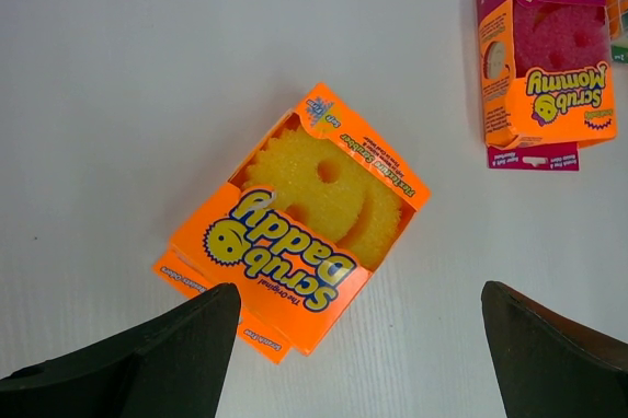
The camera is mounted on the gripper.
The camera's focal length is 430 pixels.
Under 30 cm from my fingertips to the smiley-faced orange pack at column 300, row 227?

Yes

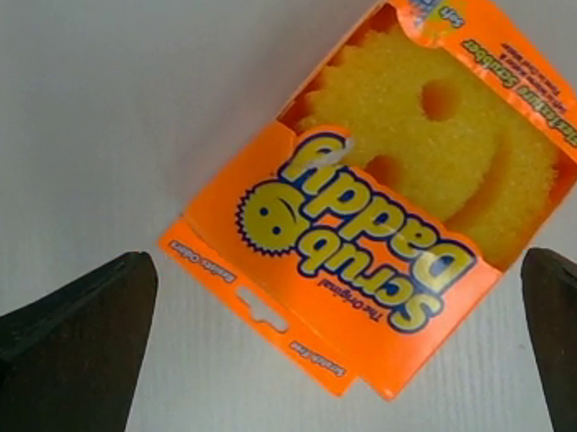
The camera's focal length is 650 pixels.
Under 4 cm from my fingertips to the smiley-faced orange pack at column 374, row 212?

No

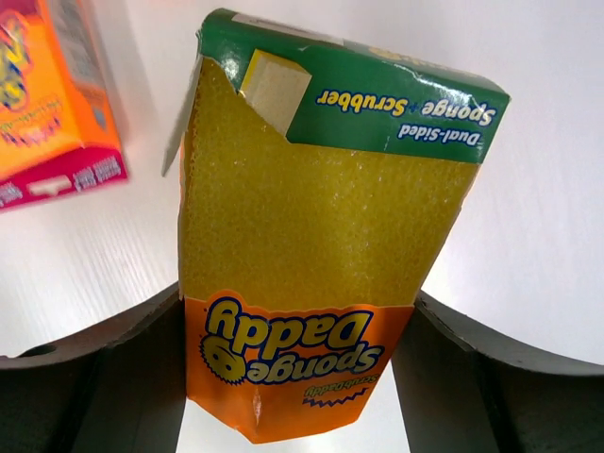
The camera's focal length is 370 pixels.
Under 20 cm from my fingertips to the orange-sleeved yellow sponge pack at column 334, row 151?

Yes

